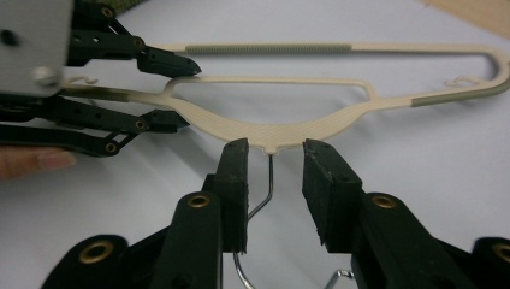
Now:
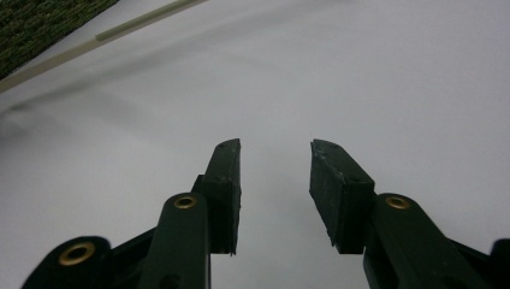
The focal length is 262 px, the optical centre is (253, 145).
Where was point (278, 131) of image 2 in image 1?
hidden
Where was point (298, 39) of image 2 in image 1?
[450, 111]
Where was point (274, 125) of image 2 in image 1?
hidden
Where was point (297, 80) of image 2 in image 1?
[448, 184]
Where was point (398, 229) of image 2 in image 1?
on the gripper
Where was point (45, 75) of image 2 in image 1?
[99, 65]
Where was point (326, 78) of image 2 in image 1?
[489, 195]
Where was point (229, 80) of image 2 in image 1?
[353, 154]
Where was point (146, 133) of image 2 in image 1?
hidden
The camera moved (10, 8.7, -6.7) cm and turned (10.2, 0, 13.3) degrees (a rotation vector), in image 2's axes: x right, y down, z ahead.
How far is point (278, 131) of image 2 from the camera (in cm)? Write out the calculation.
Same point in image 1: hidden, so can't triangulate
Depth by eye ≈ 21.3 cm
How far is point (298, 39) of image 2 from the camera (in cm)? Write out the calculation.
Same point in image 1: (450, 111)
Lens distortion: small
With the camera's turn undone = (450, 111) rotated by (-10.2, 0, -13.3) degrees = (438, 114)
Shift in x = 438 - 298 = 140 px
Pixels from centre = 438 - 253 = 185 px
Depth = (focal length × move right - pixels from centre × move ahead) / shift = (262 × 10 - 185 × (-6.7)) / 140 = (2620 - (-1239.5)) / 140 = 3859.5 / 140 = 27.6 cm
